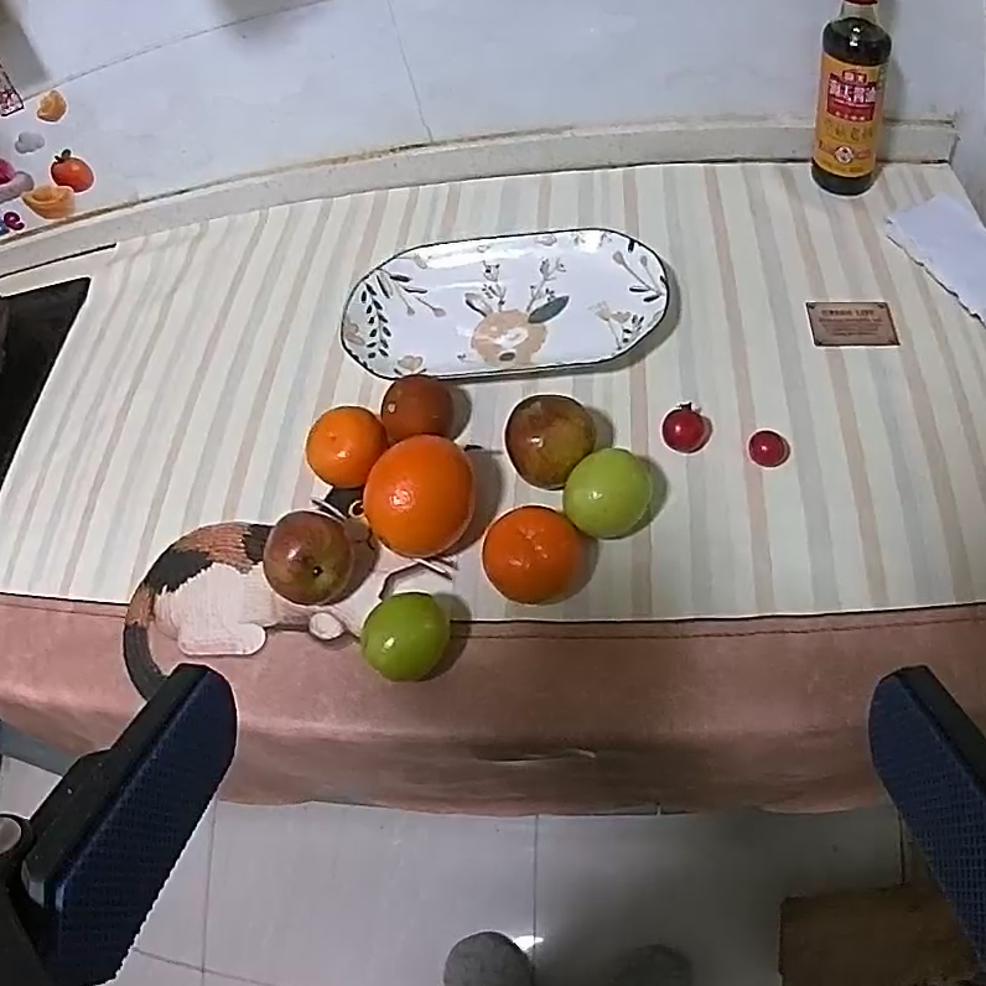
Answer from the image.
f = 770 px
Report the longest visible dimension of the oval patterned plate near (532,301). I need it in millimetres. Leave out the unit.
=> 280
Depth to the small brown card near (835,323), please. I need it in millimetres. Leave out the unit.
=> 600
